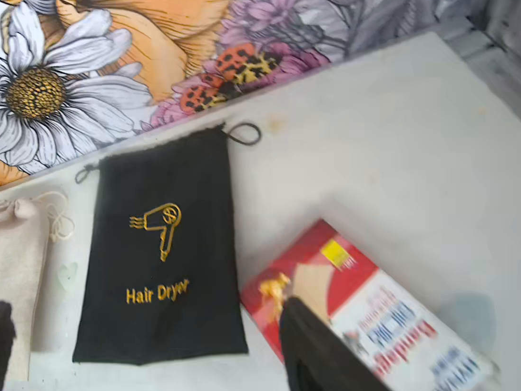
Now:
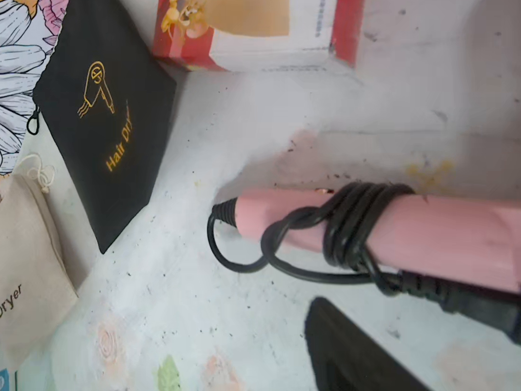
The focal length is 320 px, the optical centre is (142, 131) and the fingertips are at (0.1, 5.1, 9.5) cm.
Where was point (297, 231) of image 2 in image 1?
out of view
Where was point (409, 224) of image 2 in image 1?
out of view
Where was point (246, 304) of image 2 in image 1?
out of view
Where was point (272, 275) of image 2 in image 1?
out of view
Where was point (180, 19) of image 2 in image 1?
[278, 299]
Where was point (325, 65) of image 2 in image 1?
out of view
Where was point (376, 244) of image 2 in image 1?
out of view
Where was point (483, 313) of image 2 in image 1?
out of view
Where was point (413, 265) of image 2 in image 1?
out of view
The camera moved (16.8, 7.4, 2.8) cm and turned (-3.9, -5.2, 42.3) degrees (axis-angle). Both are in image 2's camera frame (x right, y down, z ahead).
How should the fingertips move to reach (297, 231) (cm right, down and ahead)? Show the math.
In image 1: out of view, so can't triangulate
Estimated depth ≈ 17.6 cm
Right of the camera ≈ 8.5 cm
Down from the camera ≈ 5.1 cm
Offset = (right, down, depth) − fingertips = (8.5, 5.1, 17.6) − (0.1, 5.1, 9.5) = (8.4, 0.0, 8.1) cm
Would closing now pinch that exact spot? no
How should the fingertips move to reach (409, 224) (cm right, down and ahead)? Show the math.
In image 1: out of view, so can't triangulate
Estimated depth ≈ 14.2 cm
Right of the camera ≈ 11.8 cm
Down from the camera ≈ 3.8 cm
Offset = (right, down, depth) − fingertips = (11.8, 3.8, 14.2) − (0.1, 5.1, 9.5) = (11.7, -1.3, 4.7) cm
Would closing now pinch that exact spot? no
